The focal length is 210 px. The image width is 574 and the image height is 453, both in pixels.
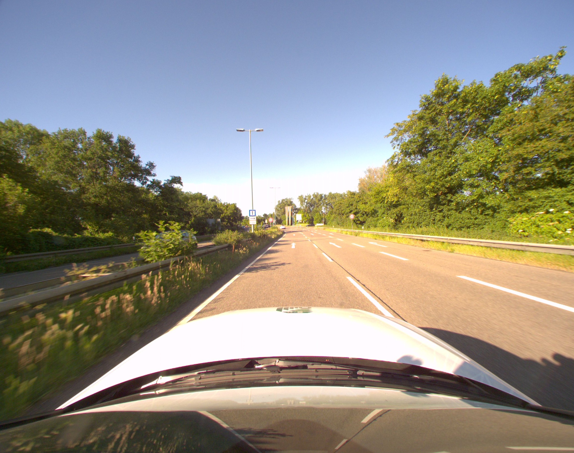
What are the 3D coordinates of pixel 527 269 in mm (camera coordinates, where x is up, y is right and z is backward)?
(-1456, 7801, -7098)

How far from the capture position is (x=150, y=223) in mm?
35342

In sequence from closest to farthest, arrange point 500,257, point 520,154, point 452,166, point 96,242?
point 500,257
point 520,154
point 452,166
point 96,242

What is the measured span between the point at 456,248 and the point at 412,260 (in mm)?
4065

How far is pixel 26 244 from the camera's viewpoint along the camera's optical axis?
13555mm

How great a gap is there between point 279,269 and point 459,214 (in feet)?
53.2

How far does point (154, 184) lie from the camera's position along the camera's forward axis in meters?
36.5

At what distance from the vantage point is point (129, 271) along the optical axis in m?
4.33

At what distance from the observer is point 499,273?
6639 mm

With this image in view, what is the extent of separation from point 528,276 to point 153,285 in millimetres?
9962

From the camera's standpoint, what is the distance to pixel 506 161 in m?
12.8

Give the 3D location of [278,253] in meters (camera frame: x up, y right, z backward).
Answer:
(-1.61, -0.75, -12.56)

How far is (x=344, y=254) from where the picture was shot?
11.2 m

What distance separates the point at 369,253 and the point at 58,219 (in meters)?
33.3

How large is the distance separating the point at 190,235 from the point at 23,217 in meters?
15.3

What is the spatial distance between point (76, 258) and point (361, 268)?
16.2m

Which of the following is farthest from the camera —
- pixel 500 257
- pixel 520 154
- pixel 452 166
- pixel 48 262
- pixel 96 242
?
pixel 96 242

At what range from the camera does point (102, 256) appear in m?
14.4

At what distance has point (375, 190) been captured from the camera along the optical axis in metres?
32.7

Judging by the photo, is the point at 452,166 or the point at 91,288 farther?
the point at 452,166

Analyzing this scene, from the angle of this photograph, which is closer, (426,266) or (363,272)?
(363,272)

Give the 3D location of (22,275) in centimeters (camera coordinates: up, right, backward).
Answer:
(-212, -1131, -905)

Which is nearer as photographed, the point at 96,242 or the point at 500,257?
the point at 500,257
